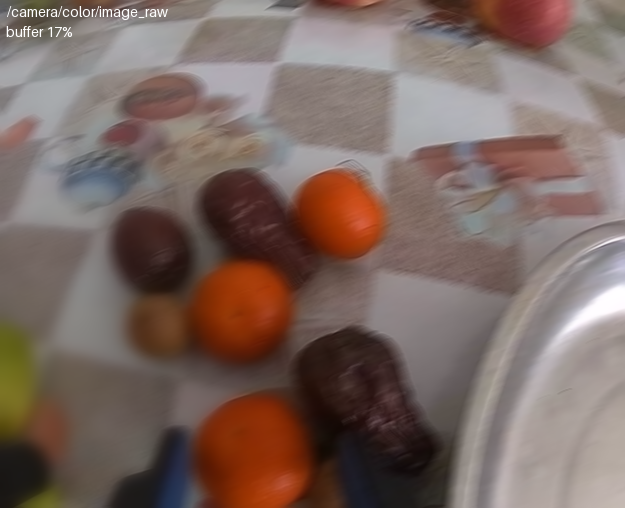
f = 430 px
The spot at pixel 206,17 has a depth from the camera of 26.6 cm.
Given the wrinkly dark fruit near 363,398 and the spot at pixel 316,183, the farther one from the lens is the spot at pixel 316,183.
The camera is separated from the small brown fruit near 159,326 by 13.6 cm.
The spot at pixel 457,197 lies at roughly 18.4 cm from the camera.
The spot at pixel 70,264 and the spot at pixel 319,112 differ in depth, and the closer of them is the spot at pixel 70,264.
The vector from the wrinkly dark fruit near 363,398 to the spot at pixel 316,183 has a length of 7.8 cm.
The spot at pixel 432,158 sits 19.4 cm from the camera.
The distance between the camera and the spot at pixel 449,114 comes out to 20.6 cm.
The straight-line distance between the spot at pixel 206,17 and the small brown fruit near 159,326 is 23.6 cm.
